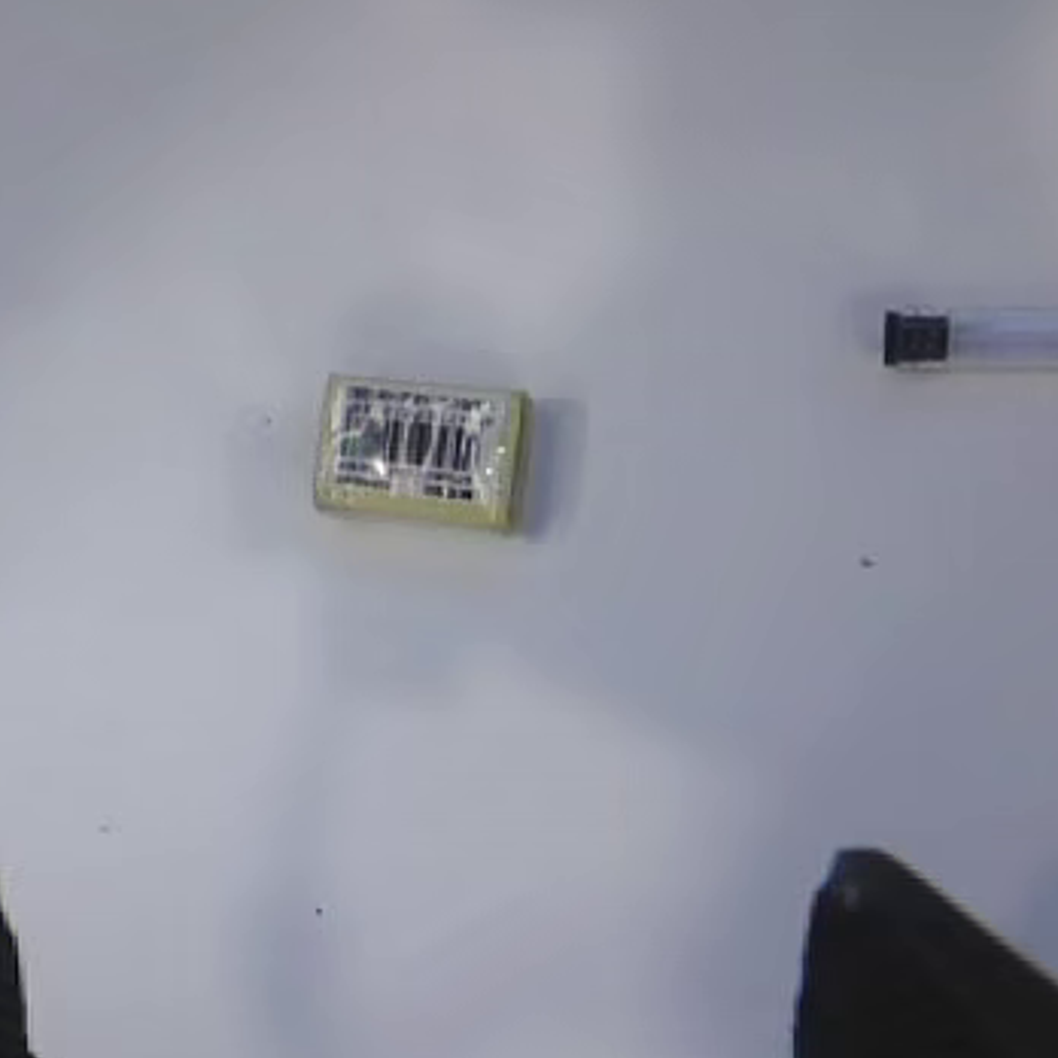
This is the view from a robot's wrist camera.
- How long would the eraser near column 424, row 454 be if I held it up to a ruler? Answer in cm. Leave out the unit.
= 3.3
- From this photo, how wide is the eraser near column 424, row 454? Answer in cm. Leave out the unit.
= 2.2
